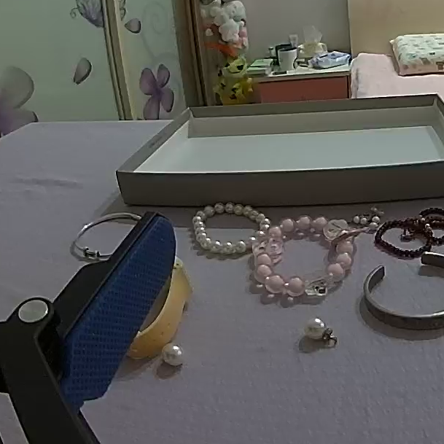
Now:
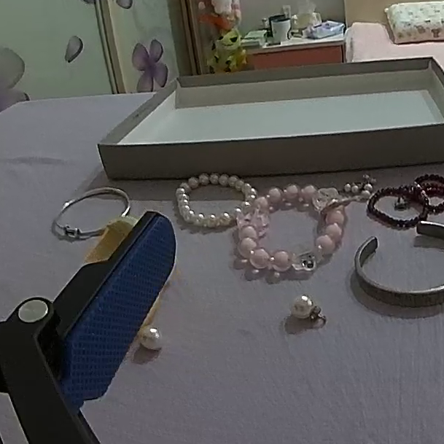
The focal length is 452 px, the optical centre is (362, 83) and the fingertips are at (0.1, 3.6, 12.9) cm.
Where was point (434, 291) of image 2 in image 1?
[437, 315]
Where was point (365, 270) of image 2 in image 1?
[373, 295]
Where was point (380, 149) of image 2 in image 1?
[386, 183]
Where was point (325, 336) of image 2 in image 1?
[336, 355]
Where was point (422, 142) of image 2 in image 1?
[426, 177]
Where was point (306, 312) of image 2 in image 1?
[319, 333]
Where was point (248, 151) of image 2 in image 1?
[260, 182]
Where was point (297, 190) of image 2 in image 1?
[309, 221]
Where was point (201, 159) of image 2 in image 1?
[216, 188]
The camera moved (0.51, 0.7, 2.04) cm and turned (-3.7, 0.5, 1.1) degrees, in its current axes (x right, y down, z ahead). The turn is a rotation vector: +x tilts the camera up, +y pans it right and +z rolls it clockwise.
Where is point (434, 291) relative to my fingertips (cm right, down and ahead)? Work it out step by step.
Match in image 1: (437, 315)
Lens distortion: too large to triangulate
Depth ≈ 20.8 cm
Right of the camera ≈ 3.6 cm
Down from the camera ≈ 10.4 cm
From the fingertips = (right, down, depth) - fingertips = (3.6, 10.4, 20.8) - (0.1, 3.6, 12.9) = (3.5, 6.8, 7.9) cm
Between the fingers? no
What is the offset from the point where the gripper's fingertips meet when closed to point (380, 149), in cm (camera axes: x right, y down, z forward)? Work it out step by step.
Match in image 1: (386, 183)
Lens distortion: small
Corrected for the turn = (386, 183) rotated by (3.7, -0.5, -1.1) degrees = (383, 152)
Parallax in x = 383 - 380 = 3 px, too small to triangulate
Depth ≈ 34.7 cm
Right of the camera = (x - centre x) × depth / focal length = (380 - 362) × 34.7 / 452 = 1.4 cm
Down from the camera = (y - centre y) × depth / focal length = (149 - 83) × 34.7 / 452 = 5.1 cm
From the fingertips = (right, down, depth) - fingertips = (1.4, 5.1, 34.7) - (0.1, 3.6, 12.9) = (1.3, 1.5, 21.8) cm
Between the fingers? no
